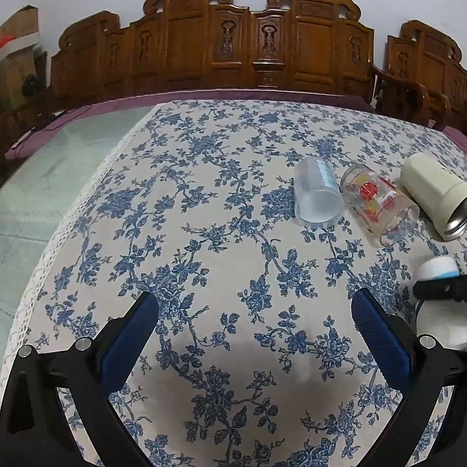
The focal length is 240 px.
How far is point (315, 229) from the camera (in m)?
0.285
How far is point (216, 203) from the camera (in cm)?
31.2
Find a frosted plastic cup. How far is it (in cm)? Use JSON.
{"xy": [317, 197], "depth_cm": 26.0}
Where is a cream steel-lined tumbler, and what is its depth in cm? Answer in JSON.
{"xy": [440, 197], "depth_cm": 25.6}
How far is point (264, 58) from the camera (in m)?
1.067
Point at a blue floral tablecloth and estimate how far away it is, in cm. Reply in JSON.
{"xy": [217, 232], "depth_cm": 27.6}
